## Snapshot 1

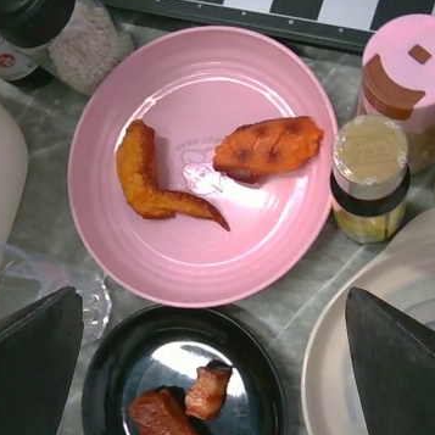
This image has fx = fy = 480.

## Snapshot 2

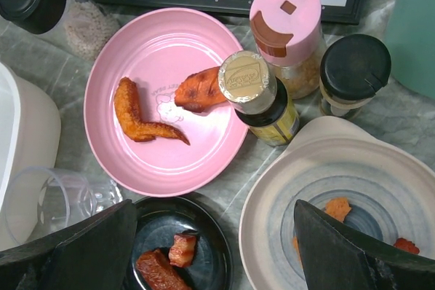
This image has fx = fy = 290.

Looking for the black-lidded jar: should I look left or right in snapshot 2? right
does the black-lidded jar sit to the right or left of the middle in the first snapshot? left
